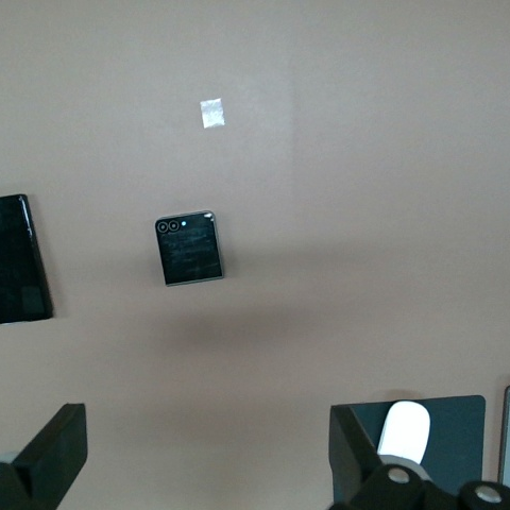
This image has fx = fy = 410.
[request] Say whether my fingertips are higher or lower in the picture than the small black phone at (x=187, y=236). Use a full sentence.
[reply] The fingertips are lower in the picture.
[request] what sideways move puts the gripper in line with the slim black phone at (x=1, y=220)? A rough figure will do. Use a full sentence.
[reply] I need to move sideways to line up with the slim black phone at (x=1, y=220), and the move is 274mm left.
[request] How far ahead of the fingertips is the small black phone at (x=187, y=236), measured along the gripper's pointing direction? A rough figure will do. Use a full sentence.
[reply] The fingertips would draw level with the small black phone at (x=187, y=236) after a forward move of 344mm.
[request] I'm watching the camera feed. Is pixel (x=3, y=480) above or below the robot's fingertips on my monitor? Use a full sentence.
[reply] Pixel (x=3, y=480) appears below the robot's fingertips in the picture.
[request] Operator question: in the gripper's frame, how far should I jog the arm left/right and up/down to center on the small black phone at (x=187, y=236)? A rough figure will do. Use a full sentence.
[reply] The in-plane displacement from the gripper axis to the small black phone at (x=187, y=236) amounts to 48mm left and 61mm up.
